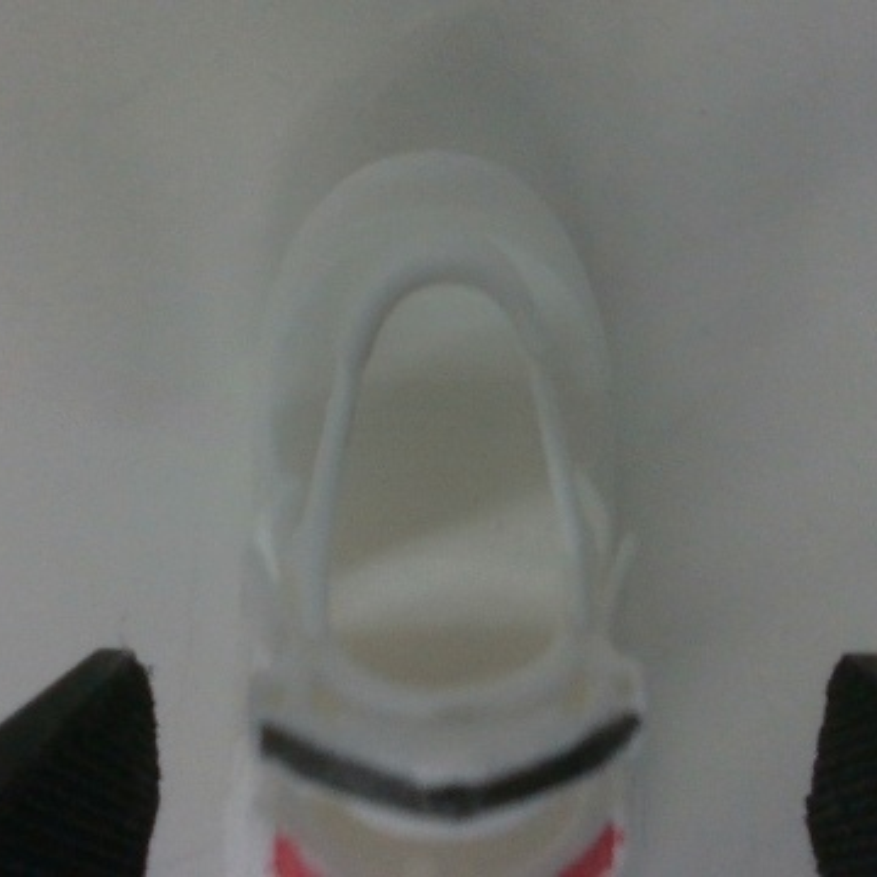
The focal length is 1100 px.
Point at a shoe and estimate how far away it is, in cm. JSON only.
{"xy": [447, 695], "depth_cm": 13.0}
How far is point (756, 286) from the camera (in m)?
0.160
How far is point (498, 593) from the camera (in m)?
0.161
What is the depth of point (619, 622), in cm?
16.3
